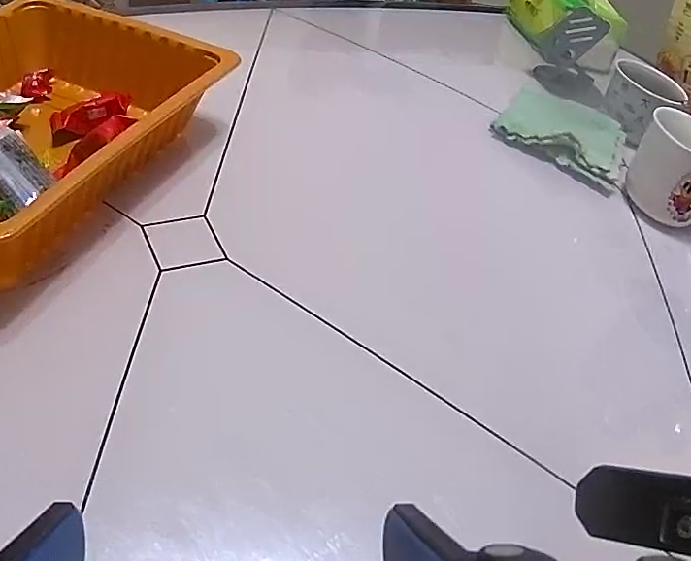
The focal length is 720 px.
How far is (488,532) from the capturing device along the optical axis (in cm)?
36.6

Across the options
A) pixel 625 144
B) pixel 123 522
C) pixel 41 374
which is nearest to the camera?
pixel 123 522

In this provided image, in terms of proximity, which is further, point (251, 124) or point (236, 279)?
point (251, 124)

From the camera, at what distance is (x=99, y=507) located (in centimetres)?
32.4

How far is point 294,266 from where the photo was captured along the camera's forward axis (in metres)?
0.479

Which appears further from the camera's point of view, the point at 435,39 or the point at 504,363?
the point at 435,39

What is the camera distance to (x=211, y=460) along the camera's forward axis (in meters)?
0.359

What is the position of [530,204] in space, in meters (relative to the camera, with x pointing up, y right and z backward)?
(0.066, 0.158, -0.602)

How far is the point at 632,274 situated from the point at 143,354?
0.395 metres

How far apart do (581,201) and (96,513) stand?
48.7 cm

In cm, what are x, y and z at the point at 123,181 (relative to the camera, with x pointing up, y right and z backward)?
(7.3, -15.8, -50.2)

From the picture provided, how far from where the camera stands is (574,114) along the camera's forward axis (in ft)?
2.287

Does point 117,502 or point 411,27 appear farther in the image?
point 411,27

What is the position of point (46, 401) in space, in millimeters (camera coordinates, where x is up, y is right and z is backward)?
(-63, -158, -359)

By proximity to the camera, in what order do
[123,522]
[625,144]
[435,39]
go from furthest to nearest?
[435,39] → [625,144] → [123,522]

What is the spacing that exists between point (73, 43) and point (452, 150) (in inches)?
13.39

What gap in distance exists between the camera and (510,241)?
557mm

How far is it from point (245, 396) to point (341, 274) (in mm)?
124

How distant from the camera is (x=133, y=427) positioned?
14.24 inches

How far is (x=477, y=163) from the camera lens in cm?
62.6

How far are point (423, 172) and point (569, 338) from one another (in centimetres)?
18.9

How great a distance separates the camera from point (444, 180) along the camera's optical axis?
59.6 centimetres

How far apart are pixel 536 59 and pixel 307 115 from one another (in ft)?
1.234
